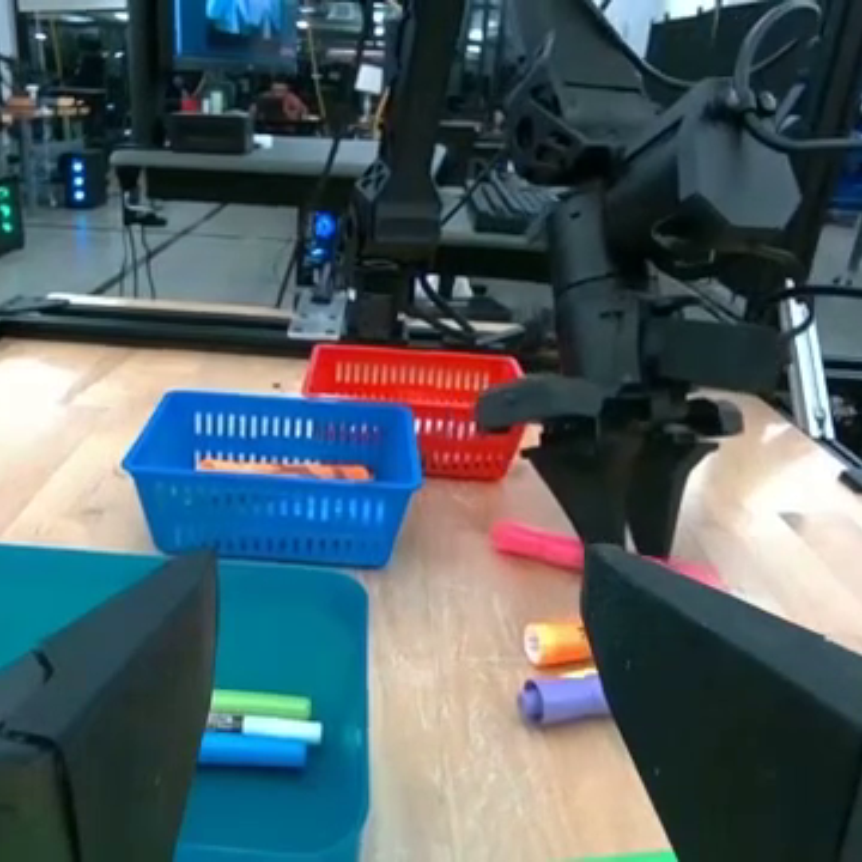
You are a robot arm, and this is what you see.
Measuring sideways from the blue marker @ 228,750, which edge of the frame, left or right, could a ruler reach only in the longest distance? Return JSON.
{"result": "right"}
In the camera image, with column numbers increasing rightward, does the orange marker @ 559,645 have a larger or smaller column number than the gripper? Return JSON.
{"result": "larger"}
Which way does the blue marker @ 228,750 travel if it's shoved outward, away from the photo's middle, right or left? Return JSON.
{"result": "left"}
